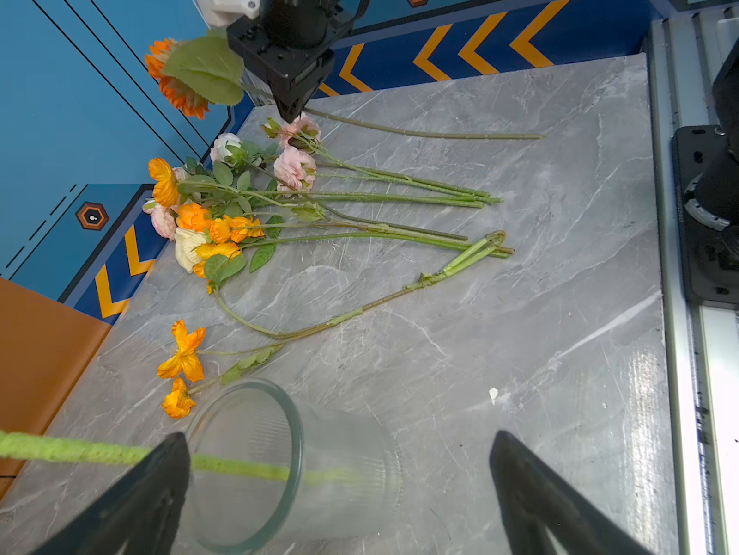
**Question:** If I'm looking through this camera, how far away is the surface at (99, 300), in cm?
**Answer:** 50.7 centimetres

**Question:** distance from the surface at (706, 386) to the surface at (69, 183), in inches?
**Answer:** 31.1 inches

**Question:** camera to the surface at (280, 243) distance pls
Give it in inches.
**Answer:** 18.6 inches

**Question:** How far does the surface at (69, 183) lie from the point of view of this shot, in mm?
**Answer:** 446 millimetres

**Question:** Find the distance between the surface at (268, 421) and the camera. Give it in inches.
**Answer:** 5.8 inches

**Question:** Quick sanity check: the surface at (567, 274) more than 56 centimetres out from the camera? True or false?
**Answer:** false

